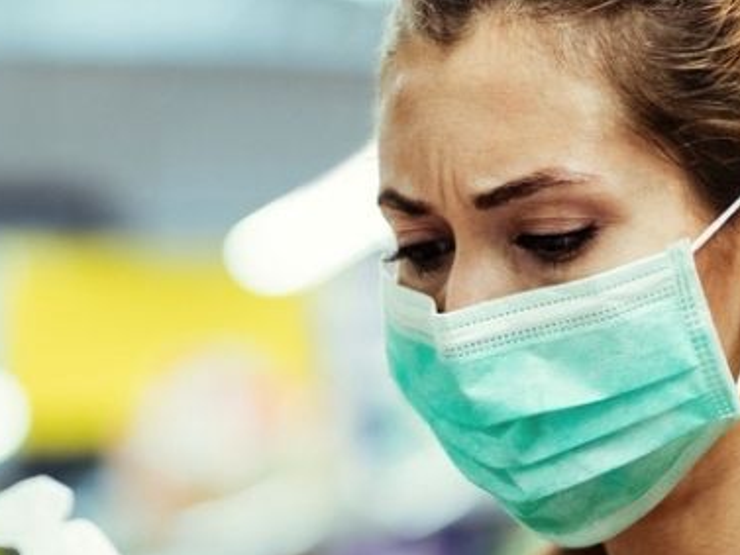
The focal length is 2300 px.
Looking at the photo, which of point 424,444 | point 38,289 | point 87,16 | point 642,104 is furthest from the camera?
point 87,16

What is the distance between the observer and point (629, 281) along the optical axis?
1.74 metres

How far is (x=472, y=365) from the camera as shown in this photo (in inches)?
70.4

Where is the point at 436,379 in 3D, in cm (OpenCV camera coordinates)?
(5, 8, 184)

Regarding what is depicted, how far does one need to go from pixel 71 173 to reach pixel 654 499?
18.0 metres

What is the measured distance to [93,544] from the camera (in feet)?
4.83

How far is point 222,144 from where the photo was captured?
785 inches

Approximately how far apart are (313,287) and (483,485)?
475 inches

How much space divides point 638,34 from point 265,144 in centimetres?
1821

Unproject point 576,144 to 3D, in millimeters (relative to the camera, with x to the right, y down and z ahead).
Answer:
(149, -97, 1700)

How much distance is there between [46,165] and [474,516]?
12247mm

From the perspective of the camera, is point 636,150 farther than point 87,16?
No

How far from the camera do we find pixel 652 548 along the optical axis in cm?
183

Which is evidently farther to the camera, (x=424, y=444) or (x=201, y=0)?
(x=201, y=0)

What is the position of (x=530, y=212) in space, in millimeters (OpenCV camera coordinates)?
(118, -47, 1710)

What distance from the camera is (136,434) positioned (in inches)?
415

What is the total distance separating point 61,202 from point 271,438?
8955 mm

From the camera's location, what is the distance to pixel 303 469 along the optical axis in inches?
347

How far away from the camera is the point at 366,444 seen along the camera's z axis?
7.48 m

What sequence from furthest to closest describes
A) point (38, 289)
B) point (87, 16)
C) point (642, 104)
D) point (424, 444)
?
point (87, 16), point (38, 289), point (424, 444), point (642, 104)

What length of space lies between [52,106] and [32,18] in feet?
5.89

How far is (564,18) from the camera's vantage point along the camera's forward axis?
68.2 inches
